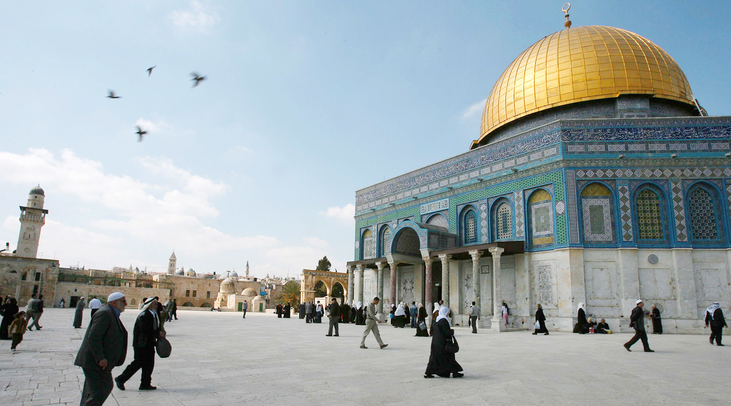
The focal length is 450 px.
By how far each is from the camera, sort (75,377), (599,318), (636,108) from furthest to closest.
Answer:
1. (636,108)
2. (599,318)
3. (75,377)

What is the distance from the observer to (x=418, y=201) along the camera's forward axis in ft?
85.7

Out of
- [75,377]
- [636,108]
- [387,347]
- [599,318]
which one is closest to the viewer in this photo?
[75,377]

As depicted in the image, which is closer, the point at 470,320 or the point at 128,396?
the point at 128,396

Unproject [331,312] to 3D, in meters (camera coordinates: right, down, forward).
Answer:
(-1.09, 3.45, 14.23)

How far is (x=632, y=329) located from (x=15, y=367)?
62.4ft

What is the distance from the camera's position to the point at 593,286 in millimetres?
17734

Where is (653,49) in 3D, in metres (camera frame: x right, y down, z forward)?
(14.78, -7.89, 23.06)

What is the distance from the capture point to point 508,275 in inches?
806

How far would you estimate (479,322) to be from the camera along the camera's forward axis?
19656 millimetres

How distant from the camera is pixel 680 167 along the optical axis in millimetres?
18344

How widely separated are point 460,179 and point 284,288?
156 ft

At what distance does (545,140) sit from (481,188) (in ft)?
12.8

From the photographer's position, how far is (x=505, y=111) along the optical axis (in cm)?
2472

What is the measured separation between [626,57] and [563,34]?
368 cm

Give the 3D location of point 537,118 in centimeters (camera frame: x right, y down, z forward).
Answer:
(898, -441, 2339)

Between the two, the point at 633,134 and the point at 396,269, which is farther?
the point at 396,269

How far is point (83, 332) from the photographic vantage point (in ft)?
46.2

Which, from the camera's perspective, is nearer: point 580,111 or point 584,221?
point 584,221

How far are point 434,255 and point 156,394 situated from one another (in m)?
17.7

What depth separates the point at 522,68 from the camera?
24688 mm

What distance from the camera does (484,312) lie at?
68.9ft

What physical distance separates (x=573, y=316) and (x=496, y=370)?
38.2 ft
